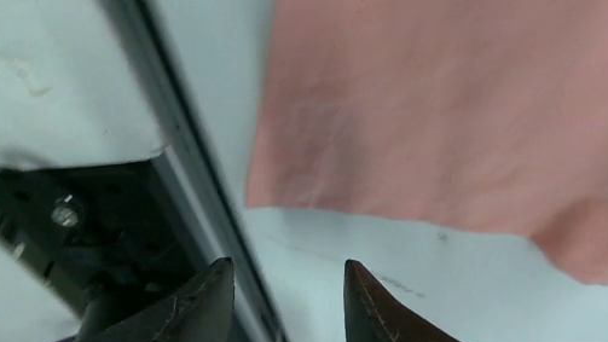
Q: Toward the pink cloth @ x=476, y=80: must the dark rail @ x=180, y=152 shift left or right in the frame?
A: Right
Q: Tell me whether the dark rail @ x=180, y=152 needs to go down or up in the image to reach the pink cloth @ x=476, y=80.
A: Up
